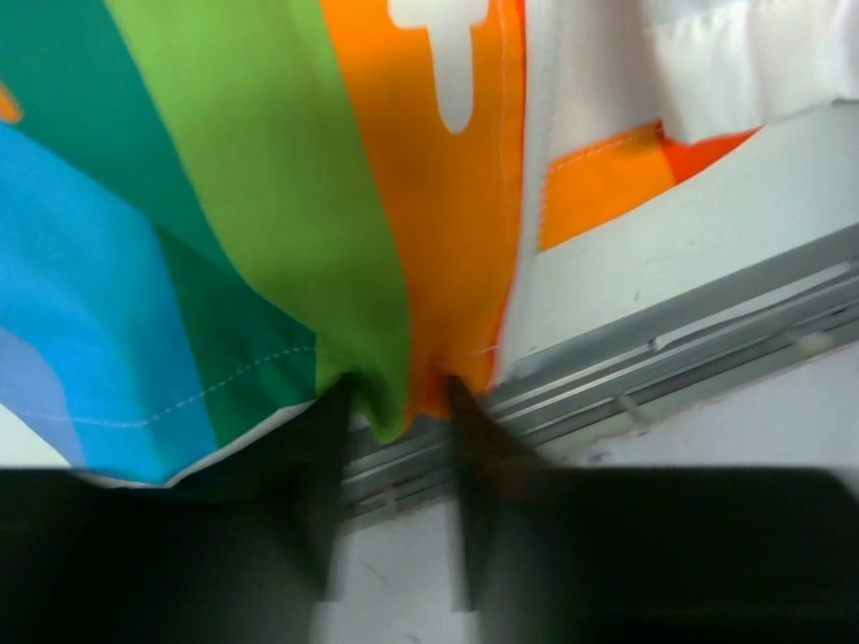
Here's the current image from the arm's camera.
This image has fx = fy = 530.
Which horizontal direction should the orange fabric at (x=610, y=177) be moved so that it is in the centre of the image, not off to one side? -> left
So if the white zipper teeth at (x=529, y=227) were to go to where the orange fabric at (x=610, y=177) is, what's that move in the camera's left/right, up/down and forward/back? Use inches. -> right: 0.8; up: 0.5; back: 0.0
